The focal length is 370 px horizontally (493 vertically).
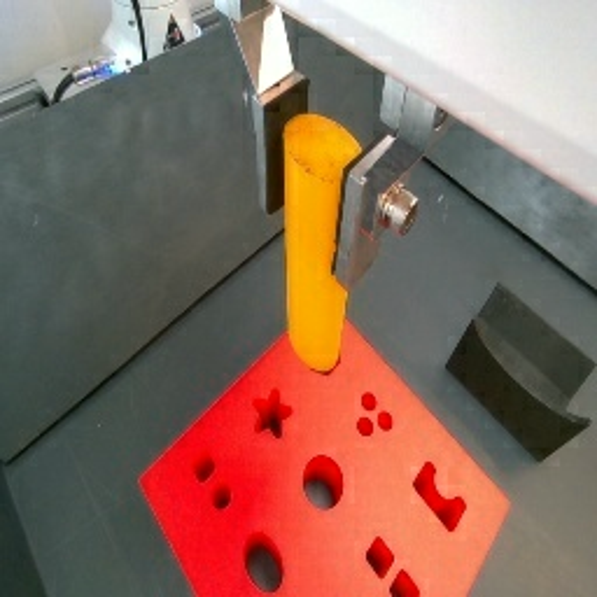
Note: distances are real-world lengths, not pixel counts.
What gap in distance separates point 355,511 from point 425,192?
40.1 centimetres

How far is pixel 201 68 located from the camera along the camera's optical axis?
1.407 feet

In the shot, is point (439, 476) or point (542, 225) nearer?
point (439, 476)

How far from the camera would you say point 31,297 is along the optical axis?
13.97 inches

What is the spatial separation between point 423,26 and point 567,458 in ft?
1.47

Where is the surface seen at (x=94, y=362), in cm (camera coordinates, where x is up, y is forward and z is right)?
(-4.9, 38.8, -21.0)

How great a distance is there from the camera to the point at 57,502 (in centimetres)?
34.1

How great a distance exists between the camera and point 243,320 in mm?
445

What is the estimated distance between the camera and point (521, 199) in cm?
51.2

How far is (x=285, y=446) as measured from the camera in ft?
1.07

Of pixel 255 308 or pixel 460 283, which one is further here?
pixel 460 283

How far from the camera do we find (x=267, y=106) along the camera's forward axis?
0.13m

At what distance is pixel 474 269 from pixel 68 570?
0.53 meters

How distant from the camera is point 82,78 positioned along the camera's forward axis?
0.62 metres

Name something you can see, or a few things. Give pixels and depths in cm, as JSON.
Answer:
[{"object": "red block", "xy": [327, 479], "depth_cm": 34.6}]

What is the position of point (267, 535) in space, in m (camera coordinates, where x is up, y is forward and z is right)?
(-0.142, 0.294, -0.020)

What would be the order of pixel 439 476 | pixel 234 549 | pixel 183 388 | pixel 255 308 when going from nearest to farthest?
pixel 234 549 < pixel 439 476 < pixel 183 388 < pixel 255 308

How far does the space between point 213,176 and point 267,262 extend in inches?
4.23
